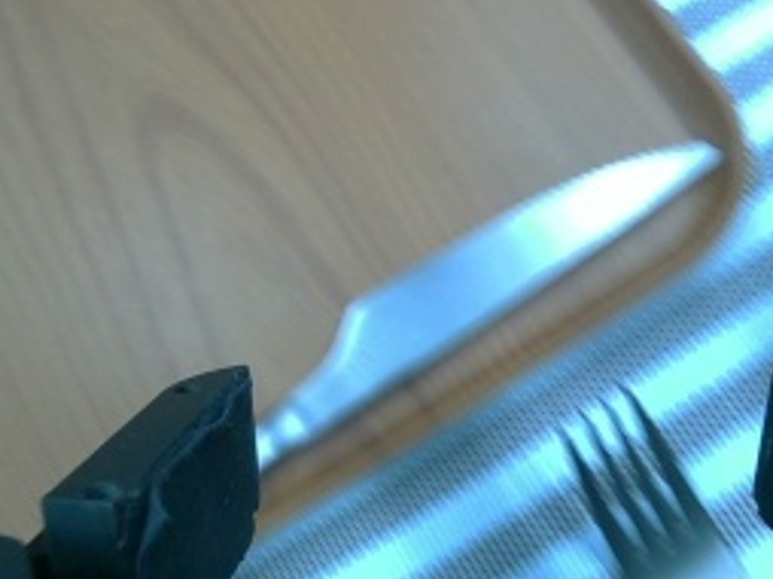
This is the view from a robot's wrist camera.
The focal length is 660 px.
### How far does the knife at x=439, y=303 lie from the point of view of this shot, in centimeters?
I'd say 15.9 centimeters.

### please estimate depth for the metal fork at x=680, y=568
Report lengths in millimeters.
Roughly 149 millimeters.

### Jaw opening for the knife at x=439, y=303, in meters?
roughly 0.020 meters

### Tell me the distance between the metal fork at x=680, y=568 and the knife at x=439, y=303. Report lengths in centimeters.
Straight line: 8.2 centimeters.

